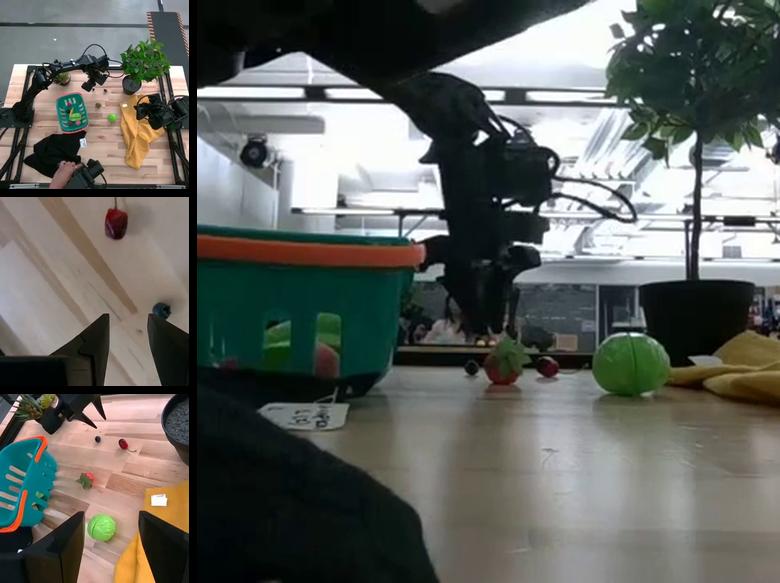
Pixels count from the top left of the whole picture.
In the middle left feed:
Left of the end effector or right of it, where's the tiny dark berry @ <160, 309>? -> Right!
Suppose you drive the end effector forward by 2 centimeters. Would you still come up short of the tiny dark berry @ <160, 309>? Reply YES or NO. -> YES.
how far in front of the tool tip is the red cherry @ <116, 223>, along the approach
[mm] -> About 38 millimeters, forward only.
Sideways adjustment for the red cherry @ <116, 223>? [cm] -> Close to 1.0 centimeters left.
